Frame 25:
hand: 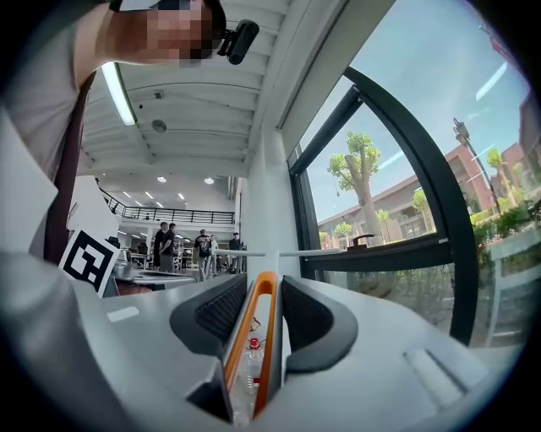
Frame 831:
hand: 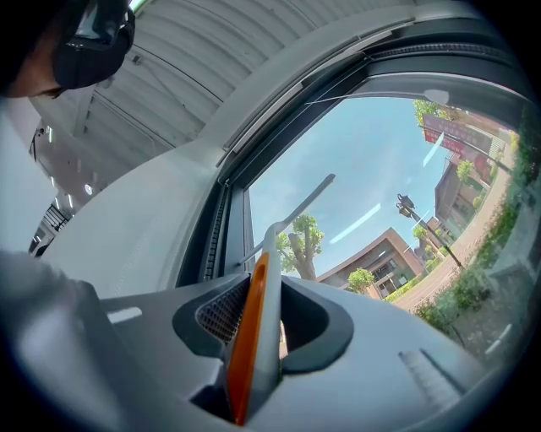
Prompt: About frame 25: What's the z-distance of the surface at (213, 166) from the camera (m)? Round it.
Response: 2.2 metres

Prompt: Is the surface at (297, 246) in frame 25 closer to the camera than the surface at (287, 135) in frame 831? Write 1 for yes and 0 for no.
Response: 0

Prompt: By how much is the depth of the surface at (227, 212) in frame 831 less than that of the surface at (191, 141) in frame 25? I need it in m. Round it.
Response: 1.4 metres

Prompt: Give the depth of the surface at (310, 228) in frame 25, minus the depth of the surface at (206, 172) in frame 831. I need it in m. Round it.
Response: 0.4 metres

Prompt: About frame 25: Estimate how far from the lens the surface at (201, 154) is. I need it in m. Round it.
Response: 2.0 metres

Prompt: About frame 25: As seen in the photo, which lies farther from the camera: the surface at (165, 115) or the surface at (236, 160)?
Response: the surface at (236, 160)

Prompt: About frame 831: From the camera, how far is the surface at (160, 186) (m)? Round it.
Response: 0.3 metres

